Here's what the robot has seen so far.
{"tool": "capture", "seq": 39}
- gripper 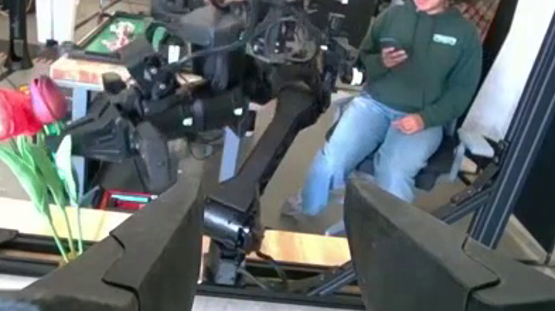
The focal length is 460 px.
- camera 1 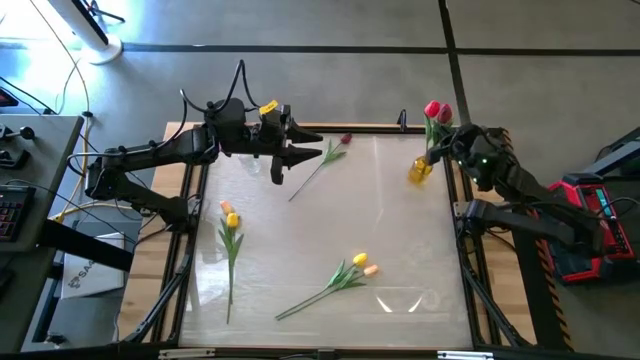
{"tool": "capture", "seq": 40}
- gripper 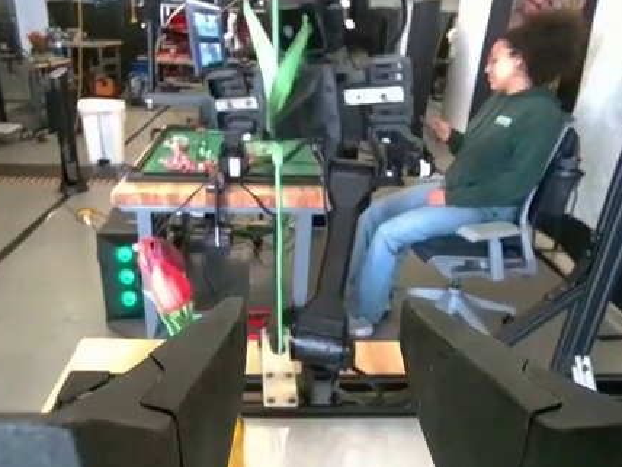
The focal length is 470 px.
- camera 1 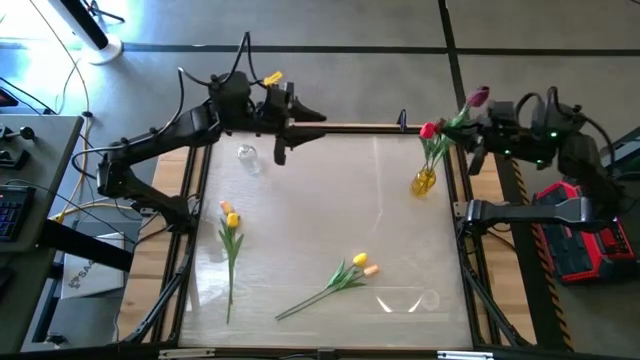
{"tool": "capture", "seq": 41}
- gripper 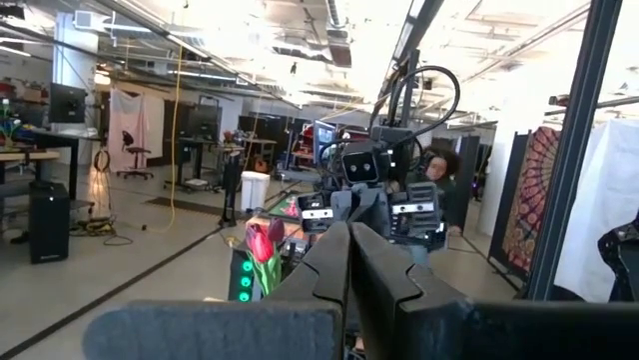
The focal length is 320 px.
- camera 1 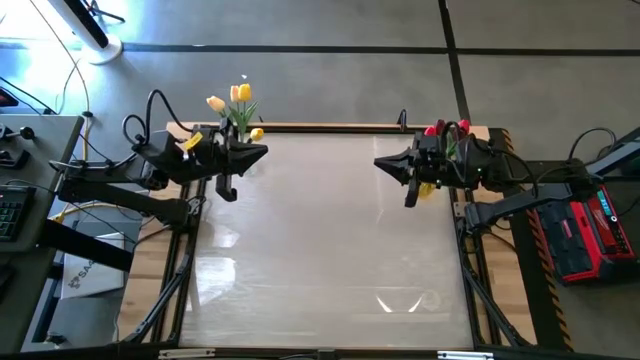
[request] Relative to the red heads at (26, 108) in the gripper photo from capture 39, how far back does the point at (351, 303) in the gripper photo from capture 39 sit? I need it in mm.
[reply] 313 mm behind.
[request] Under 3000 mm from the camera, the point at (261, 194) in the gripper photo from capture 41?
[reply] no
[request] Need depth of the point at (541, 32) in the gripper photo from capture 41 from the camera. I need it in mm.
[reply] Looks like 3969 mm.
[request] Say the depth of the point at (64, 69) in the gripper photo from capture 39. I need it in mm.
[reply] Approximately 1513 mm.
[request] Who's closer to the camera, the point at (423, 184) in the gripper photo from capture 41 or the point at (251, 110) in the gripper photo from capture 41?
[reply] The point at (423, 184) in the gripper photo from capture 41 is closer.
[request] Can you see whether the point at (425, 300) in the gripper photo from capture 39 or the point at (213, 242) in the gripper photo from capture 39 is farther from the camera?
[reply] The point at (213, 242) in the gripper photo from capture 39.
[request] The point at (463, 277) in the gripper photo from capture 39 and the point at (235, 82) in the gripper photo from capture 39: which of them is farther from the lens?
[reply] the point at (235, 82) in the gripper photo from capture 39
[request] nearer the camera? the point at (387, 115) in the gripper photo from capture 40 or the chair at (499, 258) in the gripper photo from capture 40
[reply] The point at (387, 115) in the gripper photo from capture 40 is closest.
